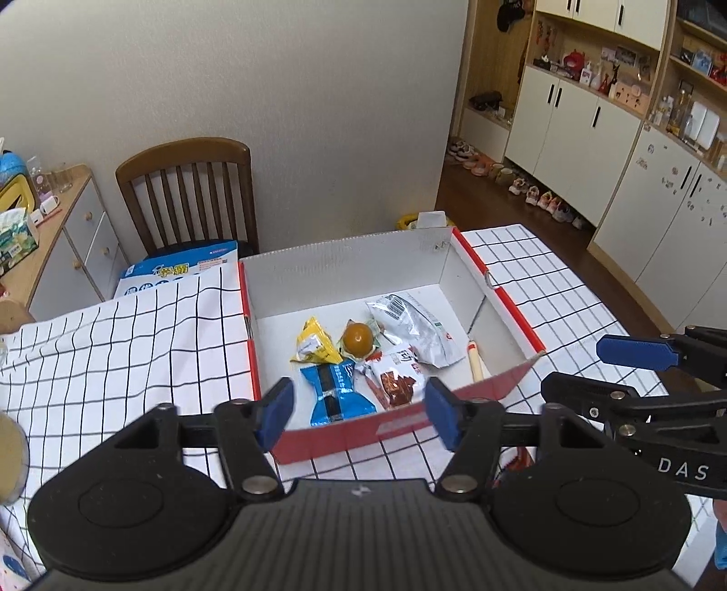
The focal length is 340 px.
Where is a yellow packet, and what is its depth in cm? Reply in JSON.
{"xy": [314, 345], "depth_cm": 38.3}
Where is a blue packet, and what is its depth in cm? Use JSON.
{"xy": [339, 403], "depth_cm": 33.9}
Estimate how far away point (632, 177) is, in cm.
137.8
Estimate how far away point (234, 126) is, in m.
0.885
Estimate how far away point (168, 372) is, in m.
0.370
